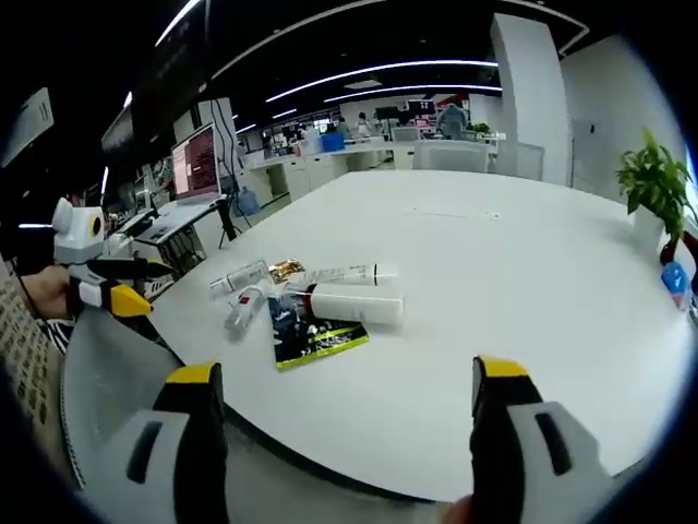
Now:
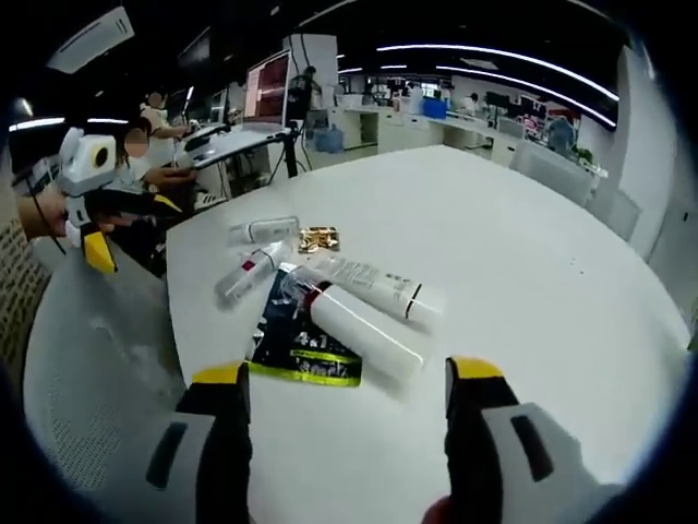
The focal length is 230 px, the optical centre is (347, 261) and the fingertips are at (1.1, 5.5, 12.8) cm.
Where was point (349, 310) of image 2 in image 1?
[338, 296]
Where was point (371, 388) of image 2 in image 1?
[376, 337]
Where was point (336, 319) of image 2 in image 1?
[333, 303]
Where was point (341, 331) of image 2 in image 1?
[340, 308]
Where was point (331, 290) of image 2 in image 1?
[318, 288]
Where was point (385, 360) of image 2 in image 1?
[377, 313]
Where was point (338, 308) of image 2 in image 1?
[330, 297]
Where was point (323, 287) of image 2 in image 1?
[311, 289]
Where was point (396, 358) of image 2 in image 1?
[385, 308]
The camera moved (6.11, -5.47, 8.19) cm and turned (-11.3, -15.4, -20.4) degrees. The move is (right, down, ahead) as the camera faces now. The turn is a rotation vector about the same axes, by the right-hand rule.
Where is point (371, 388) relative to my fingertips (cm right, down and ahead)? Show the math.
In image 1: (376, 337)
Lens distortion: too large to triangulate
Depth: about 18.7 cm
Right of the camera: about 2.2 cm
Down from the camera: about 11.7 cm
From the fingertips = (right, down, depth) - fingertips = (2.2, 11.7, 18.7) - (1.1, 5.5, 12.8) = (1.1, 6.2, 5.9) cm
Between the fingers? no
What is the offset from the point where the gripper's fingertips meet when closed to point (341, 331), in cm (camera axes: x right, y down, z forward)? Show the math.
In image 1: (340, 308)
Lens distortion: small
Without the rotation = (340, 308) rotated by (11.3, 15.4, 20.4) degrees = (393, 269)
Parallax in y = 269 - 331 = -62 px
Pixels from centre = 269 - 261 = 8 px
Depth = (focal length * move down - pixels from centre * move ahead) / parallax = (230 * (-5.47) - 8 * 8.19) / (-62) = (-1258.1 - 65.52) / (-62) = -1323.62 / (-62) = 21.3 cm
Right of the camera: about -0.5 cm
Down from the camera: about 6.7 cm
From the fingertips = (right, down, depth) - fingertips = (-0.5, 6.7, 21.3) - (1.1, 5.5, 12.8) = (-1.6, 1.2, 8.5) cm
Between the fingers? no
